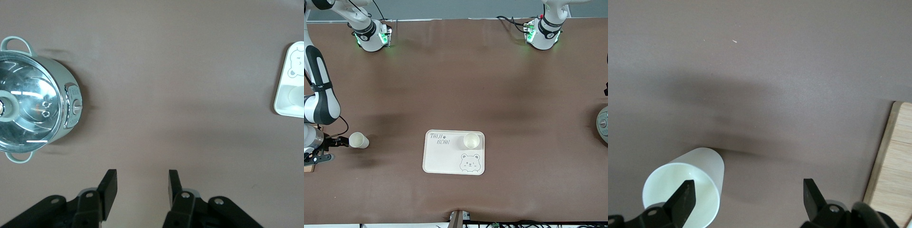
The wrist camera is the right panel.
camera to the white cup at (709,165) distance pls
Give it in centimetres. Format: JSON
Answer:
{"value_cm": 20}
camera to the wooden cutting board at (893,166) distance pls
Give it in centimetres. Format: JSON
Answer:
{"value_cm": 24}
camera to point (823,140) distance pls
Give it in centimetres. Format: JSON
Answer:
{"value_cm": 25}
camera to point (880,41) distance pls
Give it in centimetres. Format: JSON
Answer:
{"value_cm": 24}
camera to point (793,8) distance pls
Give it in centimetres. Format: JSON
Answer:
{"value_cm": 23}
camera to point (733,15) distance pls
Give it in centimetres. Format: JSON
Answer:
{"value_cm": 23}
